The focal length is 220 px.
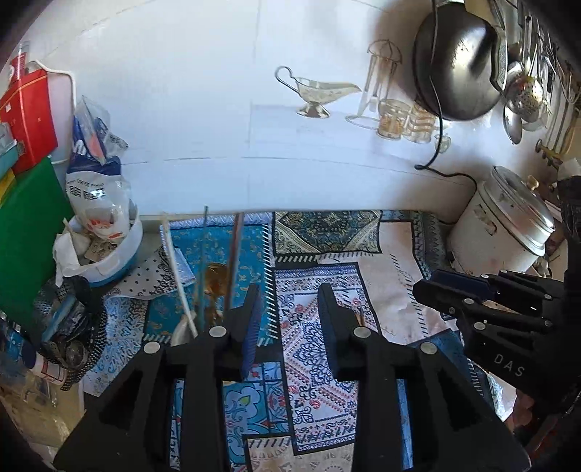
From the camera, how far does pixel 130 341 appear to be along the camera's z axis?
26.5cm

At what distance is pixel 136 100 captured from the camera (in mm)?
244

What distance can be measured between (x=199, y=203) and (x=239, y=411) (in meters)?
0.369

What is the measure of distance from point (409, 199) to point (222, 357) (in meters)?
0.505

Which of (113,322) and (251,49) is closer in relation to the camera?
(251,49)

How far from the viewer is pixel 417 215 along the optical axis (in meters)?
0.485

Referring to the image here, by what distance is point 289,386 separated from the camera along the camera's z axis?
0.871 feet

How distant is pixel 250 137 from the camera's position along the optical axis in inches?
13.06

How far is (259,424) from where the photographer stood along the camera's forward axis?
21.9cm

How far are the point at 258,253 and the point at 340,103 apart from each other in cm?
31.1

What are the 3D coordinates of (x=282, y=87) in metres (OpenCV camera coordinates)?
(-0.013, -0.215, 0.278)

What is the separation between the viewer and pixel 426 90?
0.246 metres

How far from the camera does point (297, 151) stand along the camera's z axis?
360mm

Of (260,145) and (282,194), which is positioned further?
(282,194)

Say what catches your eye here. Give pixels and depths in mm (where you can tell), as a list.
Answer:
- reddish-brown rod (234, 261)
- thin teal rod (203, 254): 413 mm
- white stick (179, 282): 229 mm
- golden spoon (216, 276): 227 mm

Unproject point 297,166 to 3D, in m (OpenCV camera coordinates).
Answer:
(0.011, -0.119, 0.380)

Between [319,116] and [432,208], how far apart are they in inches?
15.00

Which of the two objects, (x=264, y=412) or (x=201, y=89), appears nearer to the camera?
(x=264, y=412)
